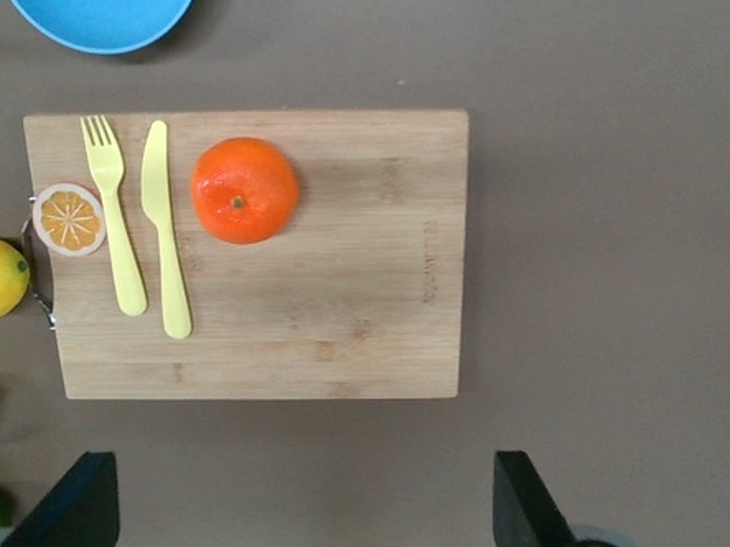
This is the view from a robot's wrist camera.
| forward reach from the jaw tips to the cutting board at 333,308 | 34.6 cm |
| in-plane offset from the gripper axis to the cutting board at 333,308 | left: 0.2 cm / down: 3.6 cm |
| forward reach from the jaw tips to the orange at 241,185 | 27.4 cm |
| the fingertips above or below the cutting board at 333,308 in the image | below |
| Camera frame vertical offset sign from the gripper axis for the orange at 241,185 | up |
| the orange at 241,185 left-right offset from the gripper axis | left: 6.2 cm |
